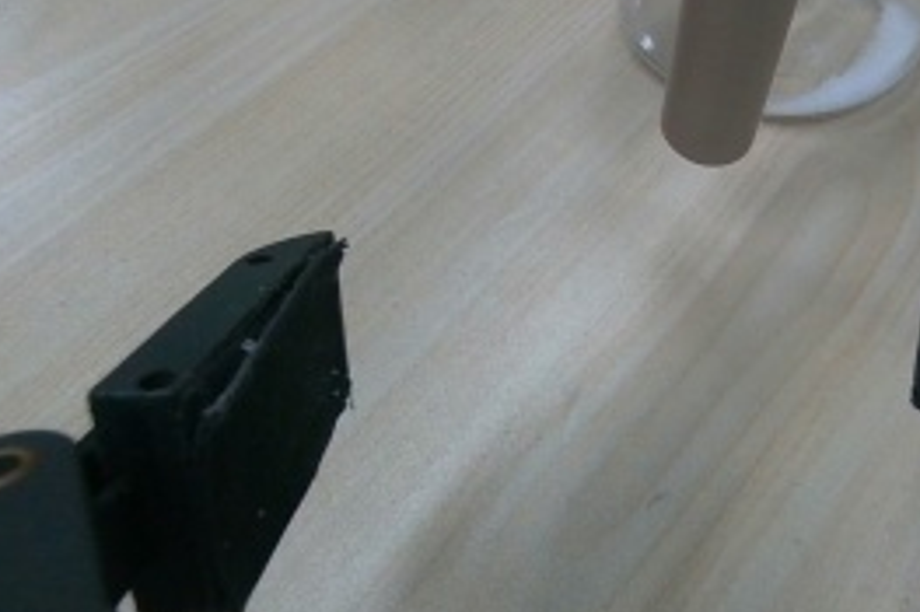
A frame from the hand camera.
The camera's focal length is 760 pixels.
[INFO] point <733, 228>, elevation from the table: 0.0 cm
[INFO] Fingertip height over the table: 4.0 cm
